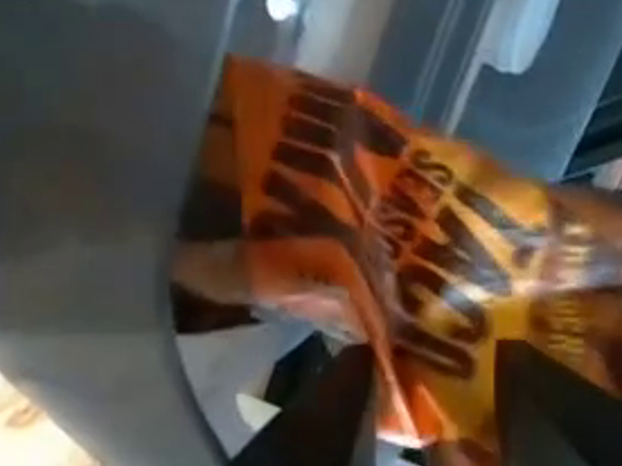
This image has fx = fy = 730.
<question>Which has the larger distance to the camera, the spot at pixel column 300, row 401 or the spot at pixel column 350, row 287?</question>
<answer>the spot at pixel column 350, row 287</answer>
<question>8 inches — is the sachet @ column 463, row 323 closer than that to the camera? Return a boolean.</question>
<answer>true</answer>
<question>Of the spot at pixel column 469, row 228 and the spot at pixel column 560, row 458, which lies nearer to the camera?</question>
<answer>the spot at pixel column 560, row 458</answer>
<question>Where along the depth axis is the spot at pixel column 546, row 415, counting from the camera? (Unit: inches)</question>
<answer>around 3.0 inches</answer>
